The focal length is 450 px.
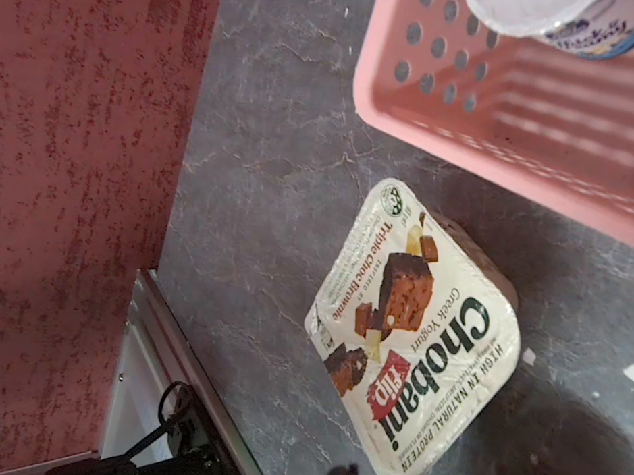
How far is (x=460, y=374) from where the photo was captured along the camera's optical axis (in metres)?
0.184

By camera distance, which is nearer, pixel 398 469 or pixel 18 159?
pixel 398 469

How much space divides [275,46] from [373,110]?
26.9 centimetres

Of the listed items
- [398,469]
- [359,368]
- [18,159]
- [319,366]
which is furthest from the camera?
[18,159]

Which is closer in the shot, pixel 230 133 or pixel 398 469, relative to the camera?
pixel 398 469

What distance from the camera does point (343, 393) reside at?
0.804 feet

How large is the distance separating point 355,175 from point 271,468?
0.231m

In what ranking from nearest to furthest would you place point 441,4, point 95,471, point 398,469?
1. point 441,4
2. point 398,469
3. point 95,471

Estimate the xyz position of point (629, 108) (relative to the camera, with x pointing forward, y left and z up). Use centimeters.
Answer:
(16.6, -13.0, 5.1)

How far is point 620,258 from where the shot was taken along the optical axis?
0.169m

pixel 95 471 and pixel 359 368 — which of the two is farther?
pixel 95 471

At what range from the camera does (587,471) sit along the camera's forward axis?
0.576 ft

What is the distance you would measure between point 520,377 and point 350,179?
0.565ft

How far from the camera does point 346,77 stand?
334 millimetres

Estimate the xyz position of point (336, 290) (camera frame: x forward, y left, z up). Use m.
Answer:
(0.256, -0.013, -0.027)

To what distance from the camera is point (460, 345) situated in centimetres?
18.5

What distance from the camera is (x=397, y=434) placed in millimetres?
213

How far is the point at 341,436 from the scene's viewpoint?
31.3 centimetres

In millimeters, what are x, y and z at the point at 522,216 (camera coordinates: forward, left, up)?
(208, -101, 10)

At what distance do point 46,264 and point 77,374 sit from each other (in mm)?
165

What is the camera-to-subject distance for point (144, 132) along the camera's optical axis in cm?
60.9

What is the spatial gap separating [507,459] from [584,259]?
10.0cm

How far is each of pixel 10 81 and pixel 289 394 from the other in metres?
0.415
